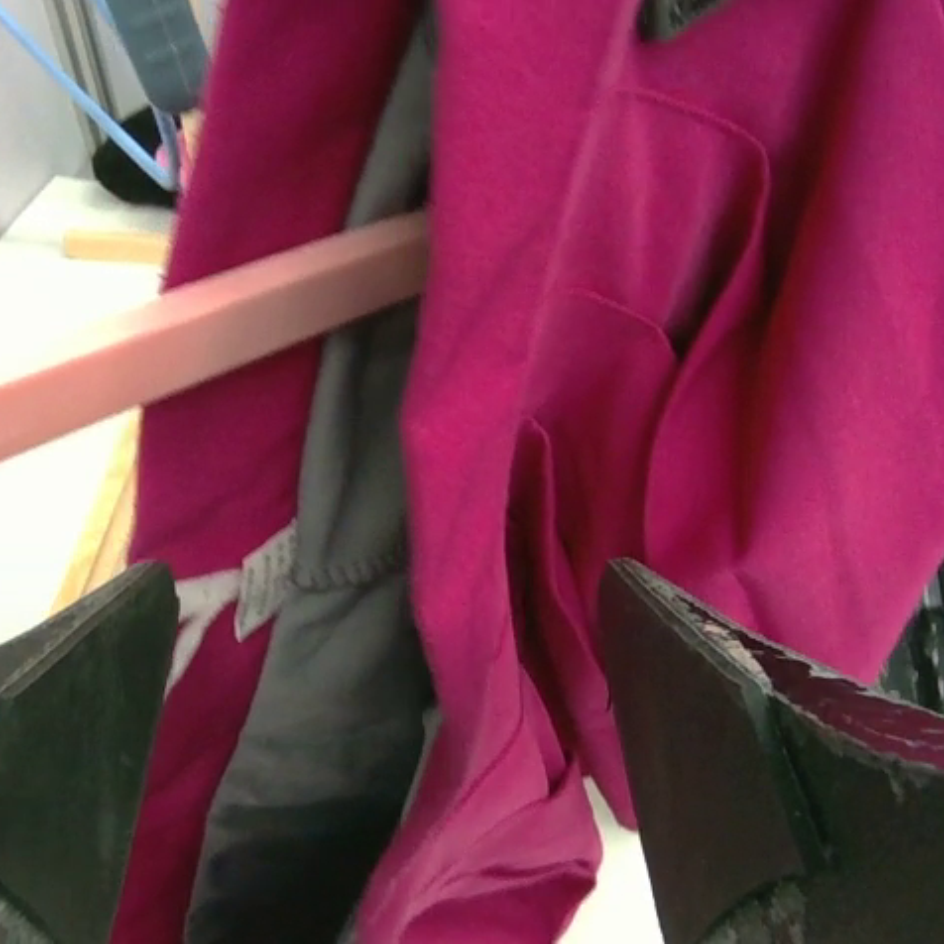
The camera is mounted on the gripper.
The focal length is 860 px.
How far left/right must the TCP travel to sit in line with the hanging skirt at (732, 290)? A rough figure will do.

right: 8 centimetres

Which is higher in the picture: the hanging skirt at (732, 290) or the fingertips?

the hanging skirt at (732, 290)

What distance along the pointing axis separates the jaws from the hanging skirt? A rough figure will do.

8 centimetres

